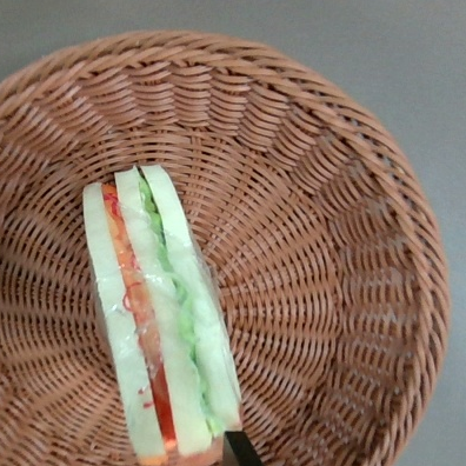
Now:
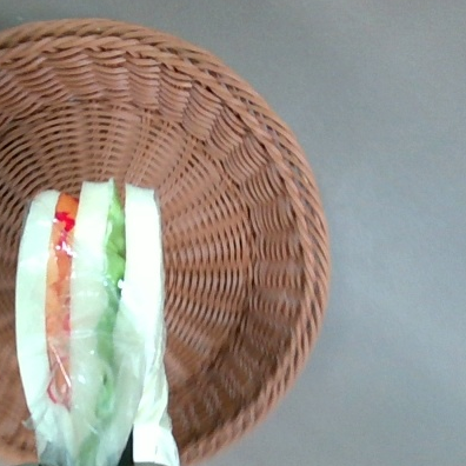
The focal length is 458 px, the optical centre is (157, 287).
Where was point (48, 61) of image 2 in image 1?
[84, 90]
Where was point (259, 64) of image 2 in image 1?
[311, 59]
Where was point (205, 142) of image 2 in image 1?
[266, 153]
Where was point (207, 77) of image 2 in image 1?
[268, 73]
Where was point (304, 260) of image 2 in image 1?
[414, 266]
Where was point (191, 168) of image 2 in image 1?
[254, 184]
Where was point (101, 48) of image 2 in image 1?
[142, 63]
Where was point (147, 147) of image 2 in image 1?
[202, 169]
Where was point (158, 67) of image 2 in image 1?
[208, 74]
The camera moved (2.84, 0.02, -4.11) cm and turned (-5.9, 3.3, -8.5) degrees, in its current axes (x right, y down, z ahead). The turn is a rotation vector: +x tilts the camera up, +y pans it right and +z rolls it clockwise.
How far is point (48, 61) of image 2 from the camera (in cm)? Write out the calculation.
Same point in image 1: (84, 90)
Lens distortion: small
Corrected for the turn = (84, 90) rotated by (5.9, -3.3, 8.5) degrees = (88, 18)
Shift in y = 18 − 61 = -43 px
Pixels from centre = 18 − 287 = -269 px
Depth = (focal length × move down − pixels from centre × move ahead) / shift = (458 × 0.02 − (-269) × (-4.11)) / (-43) = (9.16 − 1105.59) / (-43) = -1096.43 / (-43) = 25.5 cm
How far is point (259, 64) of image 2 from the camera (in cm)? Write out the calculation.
Same point in image 1: (311, 59)
Lens distortion: small
Corrected for the turn = (311, 59) rotated by (5.9, -3.3, 8.5) degrees = (326, 27)
Shift in x = 326 − 259 = 67 px
Pixels from centre = 326 − 157 = 169 px
Depth = (focal length × move right − pixels from centre × move ahead) / shift = (458 × 2.84 − 169 × (-4.11)) / 67 = (1300.72 − (-694.59)) / 67 = 1995.31 / 67 = 29.8 cm
